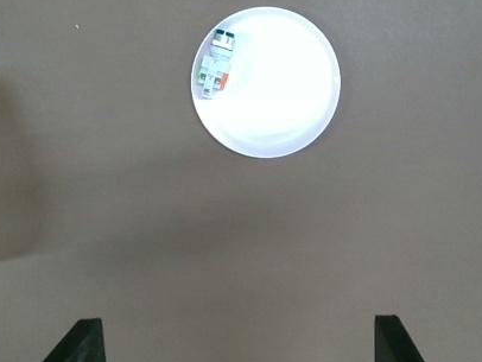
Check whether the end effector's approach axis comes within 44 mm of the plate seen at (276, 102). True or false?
false

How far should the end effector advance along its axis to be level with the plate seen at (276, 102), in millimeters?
434 mm

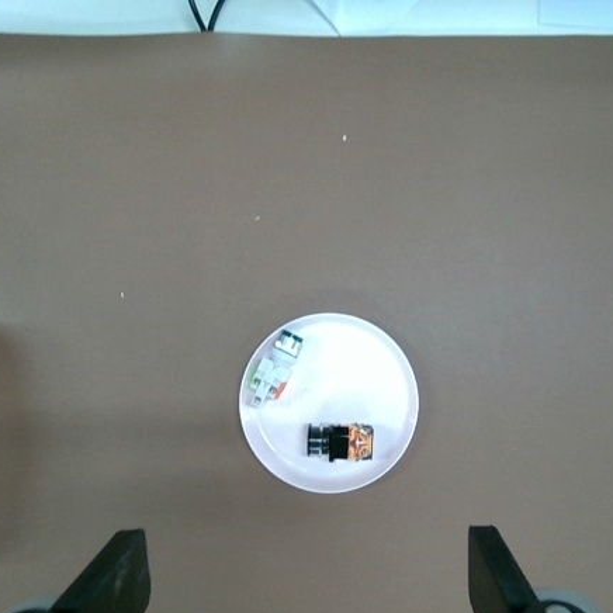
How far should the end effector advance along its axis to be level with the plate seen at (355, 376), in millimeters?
413 mm

